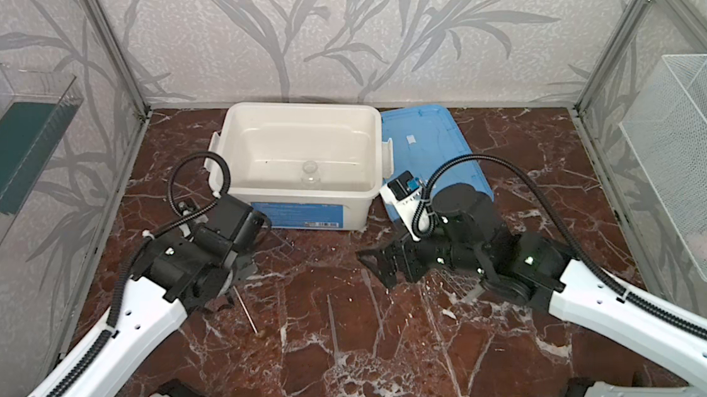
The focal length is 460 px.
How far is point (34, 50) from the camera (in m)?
0.87
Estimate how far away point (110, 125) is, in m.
1.15
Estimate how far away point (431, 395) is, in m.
0.80
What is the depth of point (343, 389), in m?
0.80
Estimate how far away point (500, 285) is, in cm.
53.9
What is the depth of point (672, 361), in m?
0.46
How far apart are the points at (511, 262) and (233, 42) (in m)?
0.84
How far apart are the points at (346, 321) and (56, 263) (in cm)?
58.7
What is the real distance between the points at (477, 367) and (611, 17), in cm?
83.5
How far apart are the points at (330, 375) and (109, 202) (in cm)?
66.3
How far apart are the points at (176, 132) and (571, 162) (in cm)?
98.4
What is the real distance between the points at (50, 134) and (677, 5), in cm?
114.3
